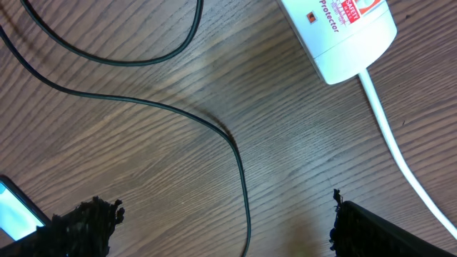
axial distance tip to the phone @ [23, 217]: 16.9 centimetres
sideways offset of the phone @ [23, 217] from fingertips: left: 28.8 centimetres
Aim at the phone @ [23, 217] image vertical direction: down
